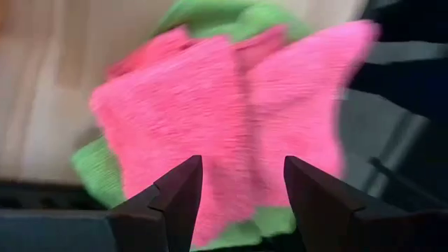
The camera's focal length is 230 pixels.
To be in line with the pink towel seen at (224, 112), the fingertips should slide 1.1 centimetres to the left.
The image puts the pink towel seen at (224, 112) at a depth of 13.9 centimetres.
